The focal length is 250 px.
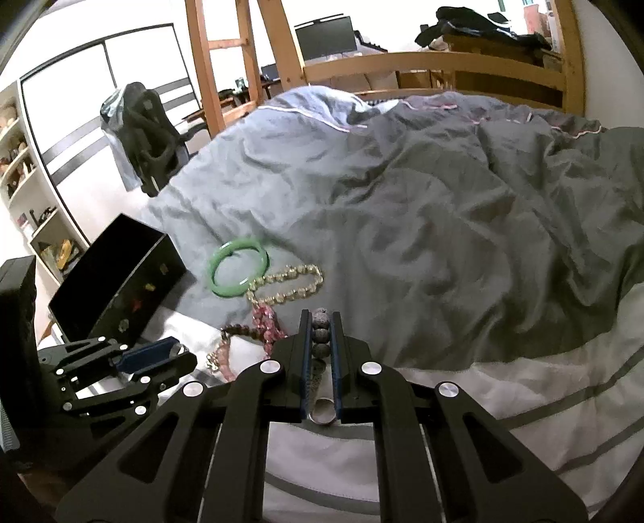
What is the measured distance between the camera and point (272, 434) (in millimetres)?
135

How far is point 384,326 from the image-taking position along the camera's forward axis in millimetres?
168

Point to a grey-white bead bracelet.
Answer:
(321, 334)

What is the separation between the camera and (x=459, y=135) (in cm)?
29.9

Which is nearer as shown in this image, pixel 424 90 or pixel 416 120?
pixel 416 120

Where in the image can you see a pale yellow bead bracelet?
(288, 286)

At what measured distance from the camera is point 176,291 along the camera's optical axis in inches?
9.95

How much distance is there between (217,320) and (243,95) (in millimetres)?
1874

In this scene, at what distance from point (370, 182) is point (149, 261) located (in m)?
0.284

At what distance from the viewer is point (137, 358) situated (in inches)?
5.37

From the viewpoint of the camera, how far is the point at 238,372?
178mm

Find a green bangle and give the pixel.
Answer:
(238,272)

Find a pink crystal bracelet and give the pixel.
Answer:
(266,324)

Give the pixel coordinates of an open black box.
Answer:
[121,278]

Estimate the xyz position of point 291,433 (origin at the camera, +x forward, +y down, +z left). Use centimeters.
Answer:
(13.5, 11.4, 2.1)

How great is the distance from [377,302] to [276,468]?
0.454 feet

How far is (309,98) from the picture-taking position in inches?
20.43

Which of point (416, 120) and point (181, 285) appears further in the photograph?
point (416, 120)

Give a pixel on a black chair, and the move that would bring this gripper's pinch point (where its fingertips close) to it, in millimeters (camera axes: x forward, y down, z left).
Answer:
[145,133], offset (896, -769, 1019)

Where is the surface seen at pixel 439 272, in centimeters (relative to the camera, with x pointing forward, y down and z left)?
(17.9, 0.9, -9.1)

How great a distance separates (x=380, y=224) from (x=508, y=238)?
0.121 metres

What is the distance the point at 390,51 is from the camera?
1.330 meters

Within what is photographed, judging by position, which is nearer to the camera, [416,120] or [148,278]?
[148,278]
